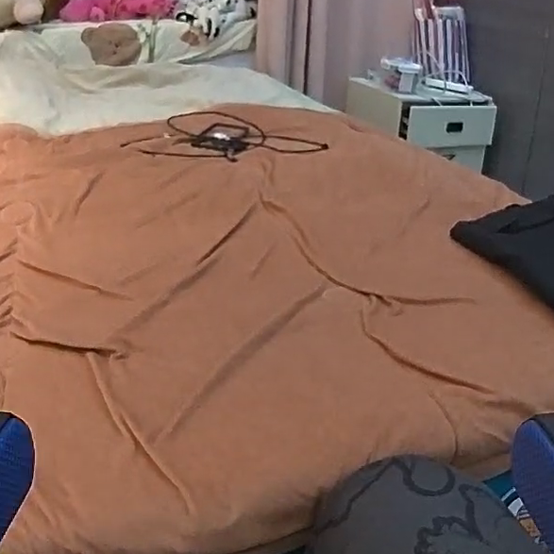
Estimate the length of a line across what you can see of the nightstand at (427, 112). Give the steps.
Real size ≈ 51.5 cm
Edge pixels: (349, 83), (492, 137)
Size in the image = √((492 − 349)² + (137 − 83)²) = 153 px
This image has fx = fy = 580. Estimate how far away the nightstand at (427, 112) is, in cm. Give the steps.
Distance = focal length × real size ÷ size in the image = 580 × 51.5 ÷ 153 = 195.2 cm
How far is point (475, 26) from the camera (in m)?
1.858
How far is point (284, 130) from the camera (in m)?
1.128
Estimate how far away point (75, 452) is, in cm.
39.9
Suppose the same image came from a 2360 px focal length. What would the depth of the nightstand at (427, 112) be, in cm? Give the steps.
Distance = focal length × real size ÷ size in the image = 2360 × 51.5 ÷ 153 = 794.4 cm
